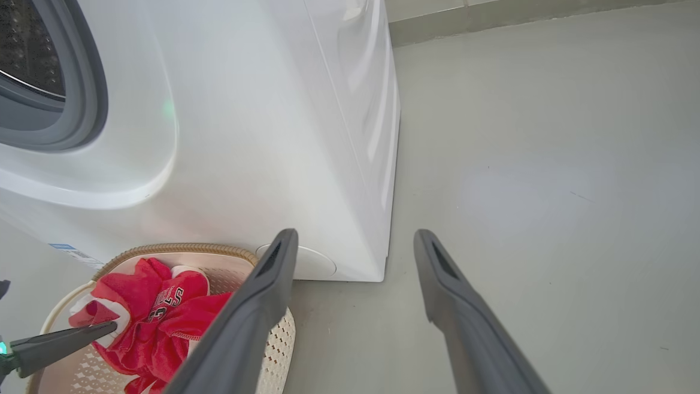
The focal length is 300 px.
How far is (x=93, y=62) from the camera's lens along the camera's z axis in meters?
0.229

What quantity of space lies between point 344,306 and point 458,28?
89.5cm

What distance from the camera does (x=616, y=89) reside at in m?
0.617

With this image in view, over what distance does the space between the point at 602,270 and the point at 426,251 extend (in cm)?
44.4

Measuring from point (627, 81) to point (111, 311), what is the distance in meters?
0.999

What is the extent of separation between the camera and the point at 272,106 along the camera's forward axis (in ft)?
0.700

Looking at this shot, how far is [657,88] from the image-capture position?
23.16 inches

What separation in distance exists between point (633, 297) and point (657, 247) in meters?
0.092

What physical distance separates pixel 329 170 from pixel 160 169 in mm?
194

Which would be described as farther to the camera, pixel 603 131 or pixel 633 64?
pixel 633 64

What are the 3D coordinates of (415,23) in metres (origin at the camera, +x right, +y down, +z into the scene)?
(0.198, -0.536, 0.933)

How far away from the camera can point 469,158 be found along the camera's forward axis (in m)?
0.592

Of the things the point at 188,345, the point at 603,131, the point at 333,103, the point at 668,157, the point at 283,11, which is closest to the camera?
the point at 283,11

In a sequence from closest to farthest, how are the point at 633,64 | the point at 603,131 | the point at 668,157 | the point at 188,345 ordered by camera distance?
the point at 188,345 < the point at 668,157 < the point at 603,131 < the point at 633,64

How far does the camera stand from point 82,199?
37.5 cm

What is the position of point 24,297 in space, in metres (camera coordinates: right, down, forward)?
(-0.815, 0.249, 0.669)

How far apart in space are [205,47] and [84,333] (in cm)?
30.7

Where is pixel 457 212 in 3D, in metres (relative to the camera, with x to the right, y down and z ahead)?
(0.186, 0.027, 0.517)

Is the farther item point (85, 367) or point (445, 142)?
point (445, 142)

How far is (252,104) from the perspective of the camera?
21.4cm

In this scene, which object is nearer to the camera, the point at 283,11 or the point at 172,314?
the point at 283,11

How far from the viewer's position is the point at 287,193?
288 millimetres

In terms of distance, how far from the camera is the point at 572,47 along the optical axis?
753mm
